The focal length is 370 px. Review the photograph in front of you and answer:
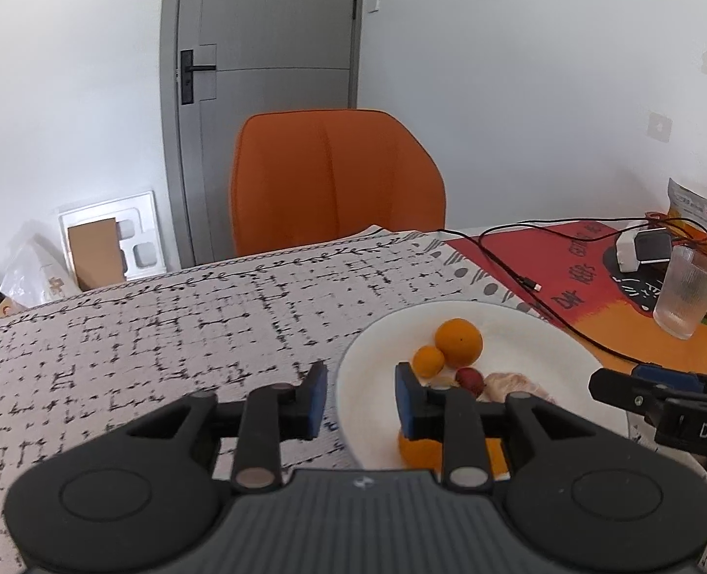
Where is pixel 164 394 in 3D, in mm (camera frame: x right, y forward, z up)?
(-143, 240, -81)

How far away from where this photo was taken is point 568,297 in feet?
1.30

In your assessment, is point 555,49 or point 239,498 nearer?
point 239,498

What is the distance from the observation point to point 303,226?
67.8cm

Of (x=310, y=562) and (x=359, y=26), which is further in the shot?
(x=359, y=26)

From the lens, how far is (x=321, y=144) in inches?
27.38

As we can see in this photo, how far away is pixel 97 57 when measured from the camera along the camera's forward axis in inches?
37.52

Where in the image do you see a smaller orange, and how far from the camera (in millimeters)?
(427,361), 251 millimeters

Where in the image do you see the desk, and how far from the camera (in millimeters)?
(171, 330), 304 millimeters

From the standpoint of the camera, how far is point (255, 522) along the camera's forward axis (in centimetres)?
4.7

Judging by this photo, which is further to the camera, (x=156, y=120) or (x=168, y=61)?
(x=156, y=120)

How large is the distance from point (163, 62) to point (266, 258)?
1.27 metres

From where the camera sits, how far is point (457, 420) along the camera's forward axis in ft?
0.27

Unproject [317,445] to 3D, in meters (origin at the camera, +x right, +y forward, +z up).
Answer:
(-0.024, 0.218, -0.102)

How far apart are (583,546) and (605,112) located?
2.877 ft

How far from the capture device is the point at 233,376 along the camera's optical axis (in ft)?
0.86

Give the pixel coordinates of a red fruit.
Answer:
(468,380)

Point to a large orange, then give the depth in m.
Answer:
(458, 342), 0.254 m

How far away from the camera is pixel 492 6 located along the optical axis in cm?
75.4

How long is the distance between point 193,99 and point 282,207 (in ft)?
3.36

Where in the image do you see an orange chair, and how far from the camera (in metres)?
(334, 186), 0.733 metres

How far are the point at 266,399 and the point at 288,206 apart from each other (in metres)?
0.59

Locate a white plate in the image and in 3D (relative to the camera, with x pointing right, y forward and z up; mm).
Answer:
[528, 335], at (145, 277, -40)
